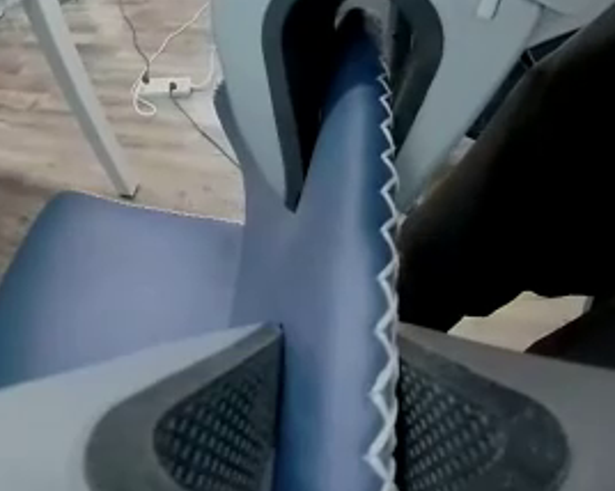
What's the as-the-crow-flies distance from the point at x=12, y=53 to the point at x=180, y=129? [m] Reply in plain English. Answer: Around 1.3 m.
Say the depth of the point at x=111, y=90. [m] Reply in plain English. Answer: Depth: 1.3 m.
does the point at x=327, y=180 exceed 0.2 m in distance from the camera Answer: No.
Determine whether the point at x=173, y=17 or the point at x=193, y=173 is closer to the camera. Reply in plain English. Answer: Looks like the point at x=193, y=173.
Which of the two, the point at x=198, y=60 or the point at x=180, y=129, is further from the camera? Reply in plain English. Answer: The point at x=198, y=60.
